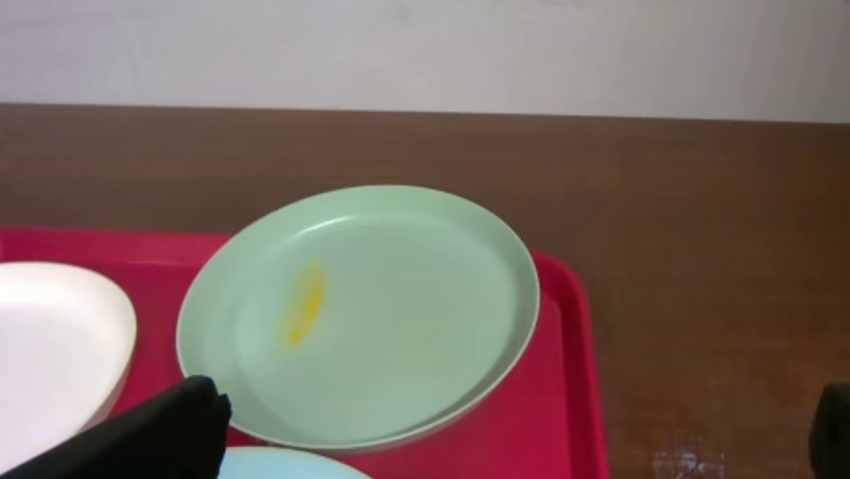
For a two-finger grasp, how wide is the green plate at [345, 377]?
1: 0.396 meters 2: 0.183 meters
2
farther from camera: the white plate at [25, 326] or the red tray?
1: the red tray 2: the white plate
2
